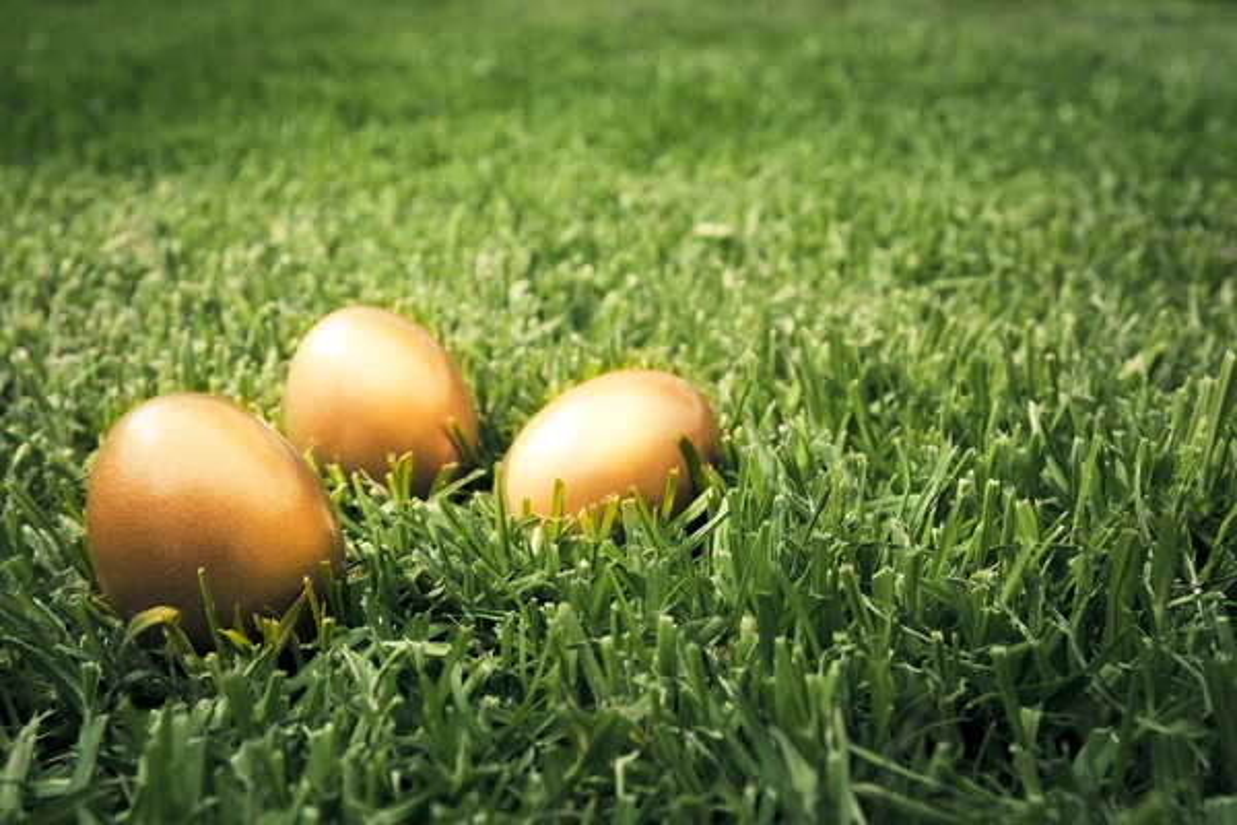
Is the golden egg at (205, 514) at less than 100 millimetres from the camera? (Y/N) N
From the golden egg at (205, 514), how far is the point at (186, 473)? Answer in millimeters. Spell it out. eight millimetres
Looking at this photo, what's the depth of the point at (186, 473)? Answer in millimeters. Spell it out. three hundred thirty-seven millimetres
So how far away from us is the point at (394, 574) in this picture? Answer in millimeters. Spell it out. three hundred sixty-eight millimetres
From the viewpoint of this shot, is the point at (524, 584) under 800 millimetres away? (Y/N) Y
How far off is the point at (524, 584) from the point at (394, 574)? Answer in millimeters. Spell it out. twenty-eight millimetres
